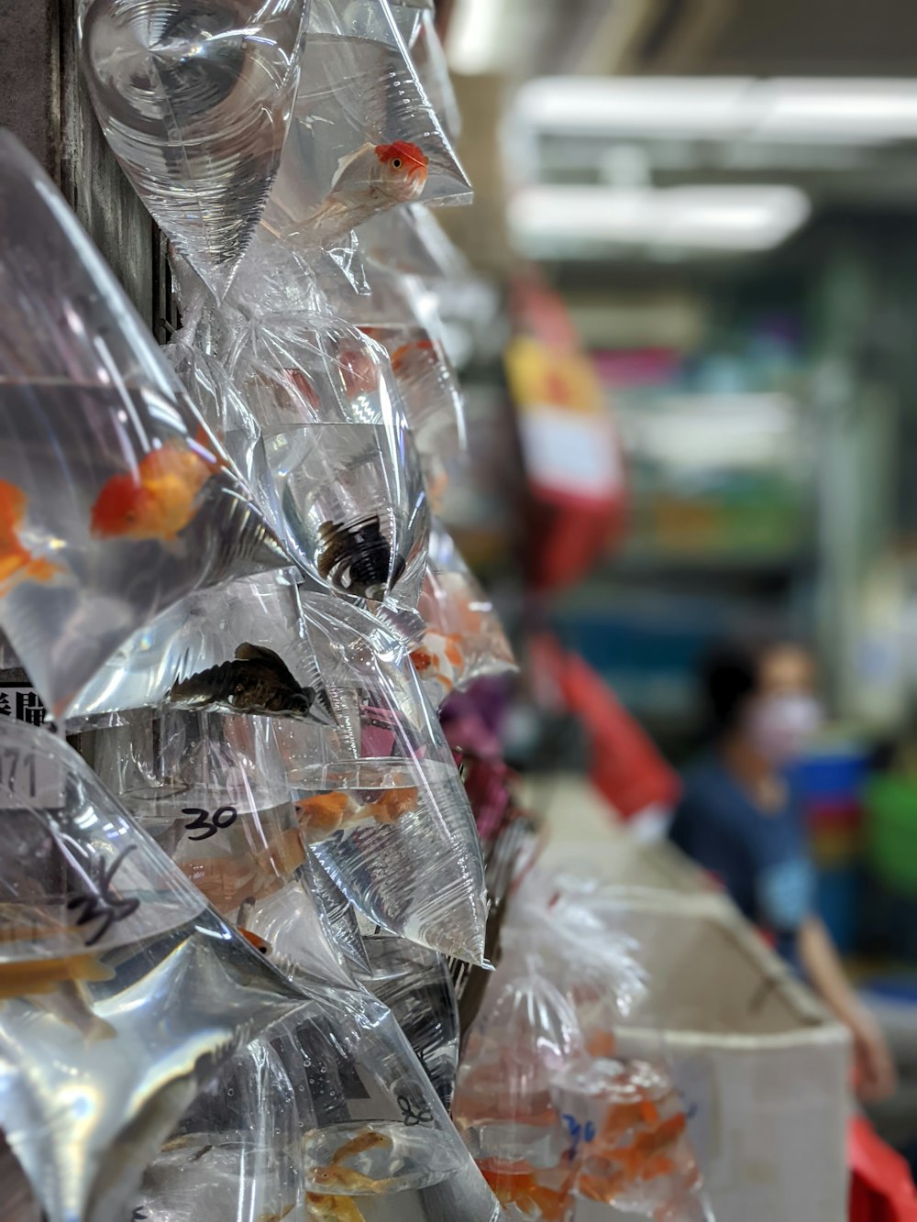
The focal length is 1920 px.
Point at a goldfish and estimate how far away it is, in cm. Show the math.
Pixel: (246, 686)
Endpoints: (172, 685), (314, 689)
Apparent span = √((314 - 172)² + (689 - 685)²) = 142 px
Actual span ≈ 7.8 cm
Distance from the camera = focal length · actual span / apparent span = 1920 · 7.8 / 142 = 105.5 cm
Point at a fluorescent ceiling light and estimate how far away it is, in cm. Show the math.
Pixel: (660, 217)
Endpoints: (509, 215), (807, 215)
Apparent span = 807 - 509 = 298 px
Actual span ≈ 73.8 cm
Distance from the camera = focal length · actual span / apparent span = 1920 · 73.8 / 298 = 475.5 cm
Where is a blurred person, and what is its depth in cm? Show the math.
Pixel: (768, 824)
Endpoints: (721, 648), (867, 1099)
Apparent span = √((867 - 721)² + (1099 - 648)²) = 474 px
Actual span ≈ 69.8 cm
Distance from the camera = focal length · actual span / apparent span = 1920 · 69.8 / 474 = 282.7 cm
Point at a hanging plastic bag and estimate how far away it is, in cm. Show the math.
Pixel: (384, 789)
Endpoints: (318, 595), (443, 951)
Apparent span = √((443 - 318)² + (951 - 595)²) = 377 px
Actual span ≈ 22.0 cm
Distance from the camera = focal length · actual span / apparent span = 1920 · 22.0 / 377 = 112.0 cm
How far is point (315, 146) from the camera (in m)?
1.126
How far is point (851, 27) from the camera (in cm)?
303.9
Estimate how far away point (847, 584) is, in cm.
516.3
